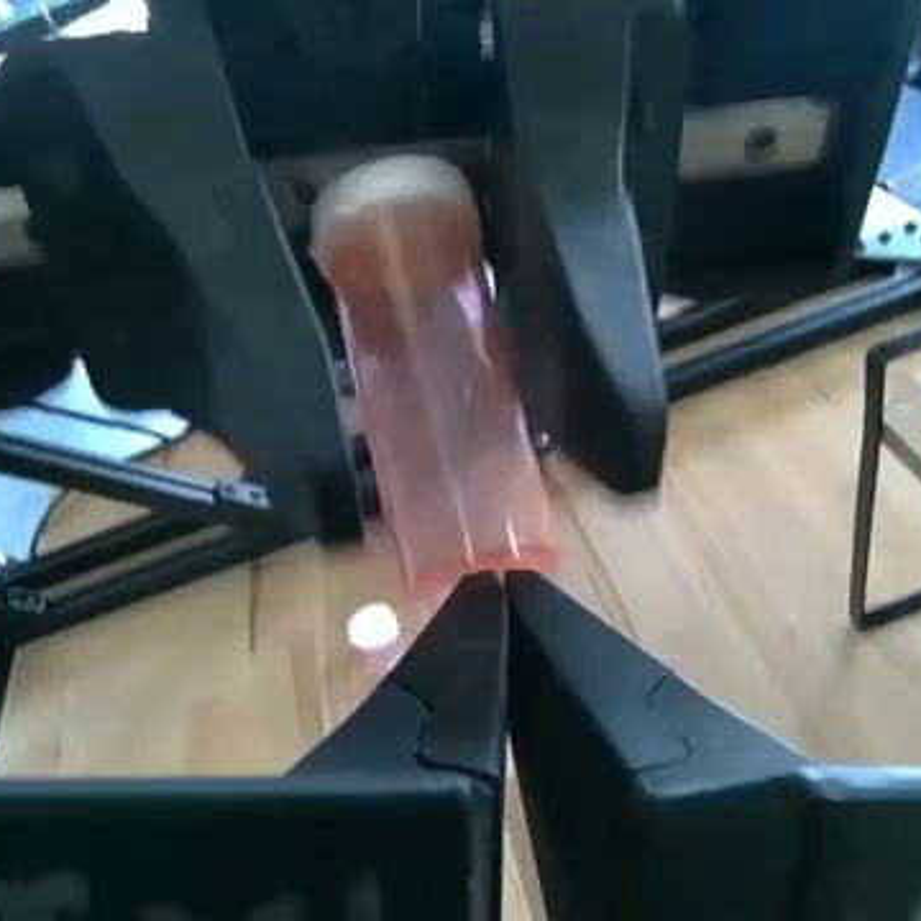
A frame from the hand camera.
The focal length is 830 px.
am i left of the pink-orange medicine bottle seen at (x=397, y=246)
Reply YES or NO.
NO

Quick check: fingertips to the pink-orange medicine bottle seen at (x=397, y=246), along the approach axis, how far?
28 mm

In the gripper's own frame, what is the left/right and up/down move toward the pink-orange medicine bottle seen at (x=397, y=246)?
left: 16 mm, then up: 42 mm

